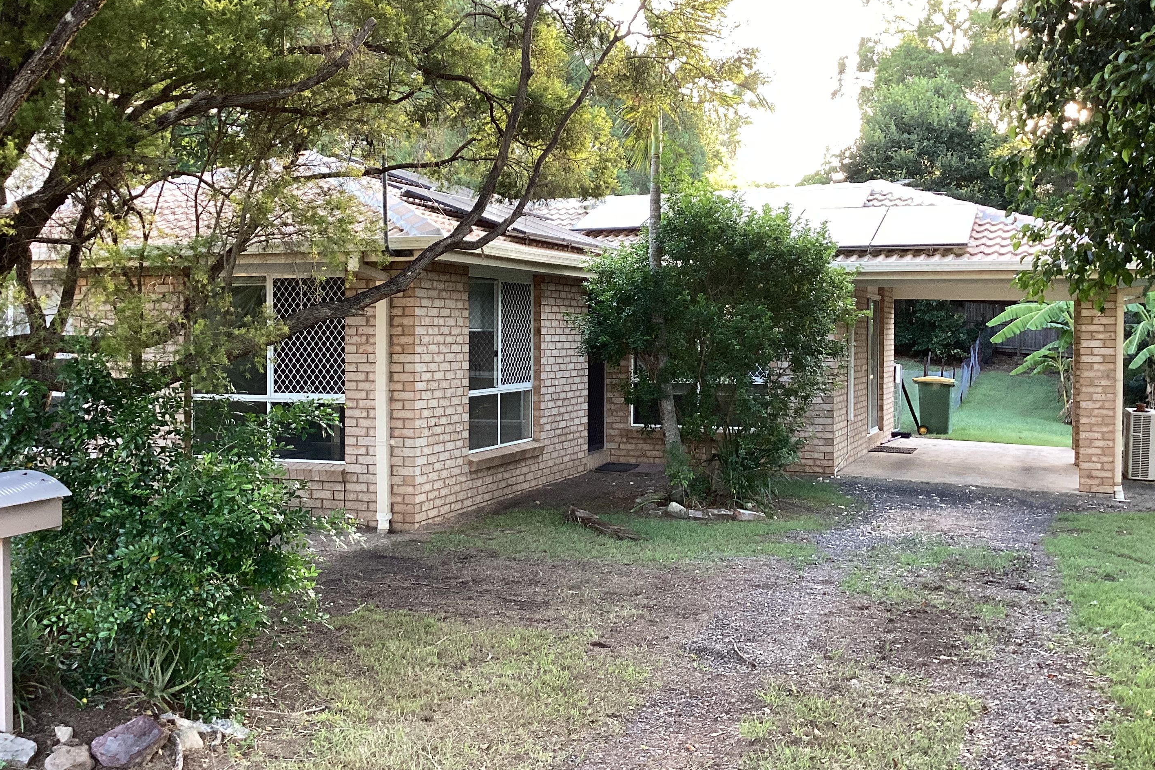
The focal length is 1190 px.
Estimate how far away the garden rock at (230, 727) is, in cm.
507.7
